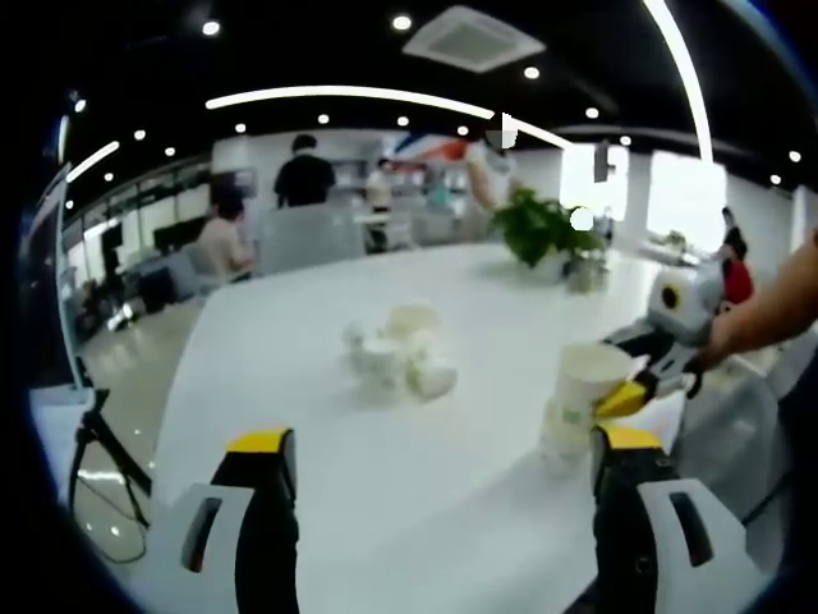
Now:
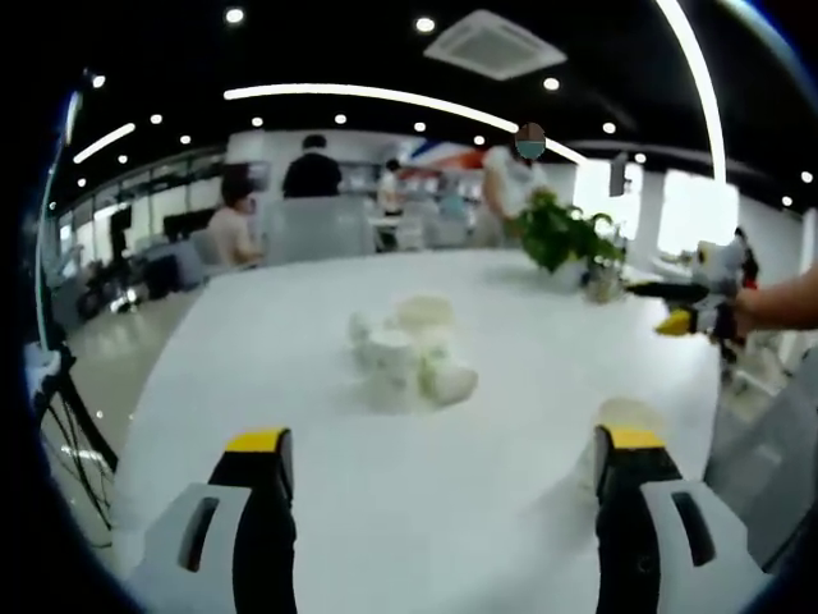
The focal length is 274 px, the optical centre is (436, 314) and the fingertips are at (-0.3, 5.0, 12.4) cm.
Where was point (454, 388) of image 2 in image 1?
[436, 385]
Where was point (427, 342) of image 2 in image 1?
[413, 345]
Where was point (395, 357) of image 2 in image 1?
[386, 362]
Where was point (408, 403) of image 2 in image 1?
[398, 401]
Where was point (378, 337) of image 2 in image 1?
[371, 345]
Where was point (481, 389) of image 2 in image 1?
[462, 384]
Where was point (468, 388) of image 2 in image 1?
[448, 384]
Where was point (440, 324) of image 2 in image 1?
[424, 328]
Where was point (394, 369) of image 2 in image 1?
[385, 371]
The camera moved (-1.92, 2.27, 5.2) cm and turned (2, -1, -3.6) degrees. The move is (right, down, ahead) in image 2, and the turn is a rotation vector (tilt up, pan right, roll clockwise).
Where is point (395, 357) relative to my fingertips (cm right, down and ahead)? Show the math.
Same point in image 1: (386, 362)
Lens distortion: small
Corrected for the turn = (386, 362) rotated by (-2, 1, 3.6) degrees = (387, 369)
Parallax in y = 369 - 357 = 12 px
Pixels from centre = 369 - 314 = 55 px
Depth = (focal length * move down - pixels from centre * move ahead) / parallax = (274 * 2.27 - 55 * 5.2) / 12 = (621.98 - 286) / 12 = 335.98 / 12 = 28.0 cm
Right of the camera ~ -4.3 cm
Down from the camera ~ 4.5 cm
From the fingertips = (right, down, depth) - fingertips = (-4.3, 4.5, 28.0) - (-0.3, 5.0, 12.4) = (-4.0, -0.5, 15.6) cm
Between the fingers? no
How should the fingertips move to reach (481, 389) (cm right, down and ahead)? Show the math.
Same point in image 1: (462, 384)
Lens distortion: small
Corrected for the turn = (462, 384) rotated by (-2, 1, 3.6) degrees = (462, 396)
Parallax in x = 462 - 481 = -19 px
Pixels from centre = 462 - 436 = 26 px
Depth = (focal length * move right - pixels from centre * move ahead) / parallax = (274 * (-1.92) - 26 * 5.2) / (-19) = (-526.08 - 135.2) / (-19) = -661.28 / (-19) = 34.8 cm
Right of the camera ~ 5.8 cm
Down from the camera ~ 9.9 cm
From the fingertips = (right, down, depth) - fingertips = (5.8, 9.9, 34.8) - (-0.3, 5.0, 12.4) = (6.1, 4.9, 22.4) cm
Between the fingers? no
